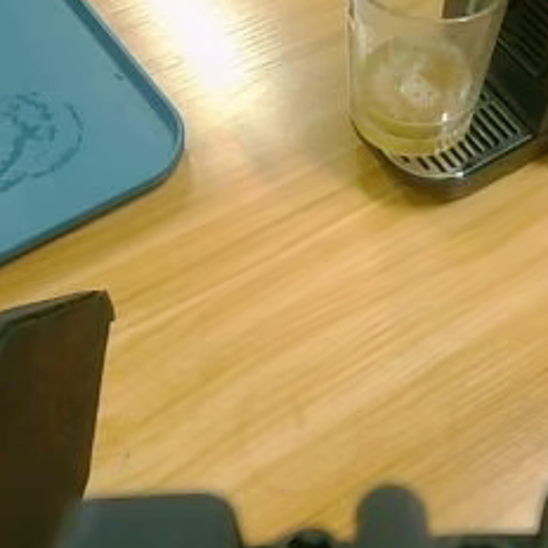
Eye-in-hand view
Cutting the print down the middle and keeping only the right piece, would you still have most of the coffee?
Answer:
yes
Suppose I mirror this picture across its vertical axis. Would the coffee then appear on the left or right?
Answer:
left
